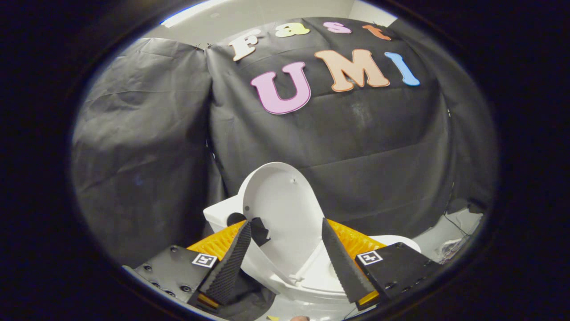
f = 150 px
nearer of the point at 364,148 and the raised toilet lid seen at 280,214: The raised toilet lid seen at 280,214
the point at 170,147 z-depth: 46.5 centimeters
3D distance between the raised toilet lid seen at 280,214 and the point at 334,172: 38.0 centimeters
depth to the point at 334,172: 67.5 centimeters
